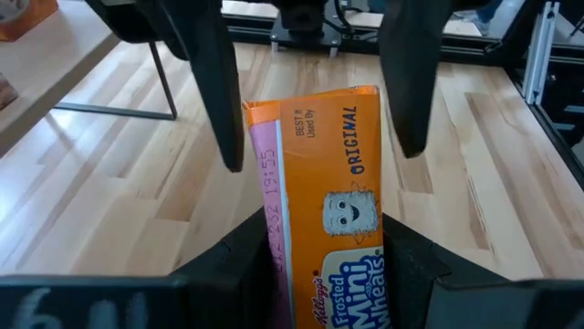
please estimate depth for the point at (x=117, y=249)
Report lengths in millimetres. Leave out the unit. 286
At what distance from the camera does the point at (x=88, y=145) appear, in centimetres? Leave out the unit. 37.2
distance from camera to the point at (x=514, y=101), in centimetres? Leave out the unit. 47.0
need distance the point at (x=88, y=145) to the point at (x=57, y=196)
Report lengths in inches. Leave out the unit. 3.0
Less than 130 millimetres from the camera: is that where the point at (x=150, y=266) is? nope
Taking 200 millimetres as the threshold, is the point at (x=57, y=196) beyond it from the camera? yep
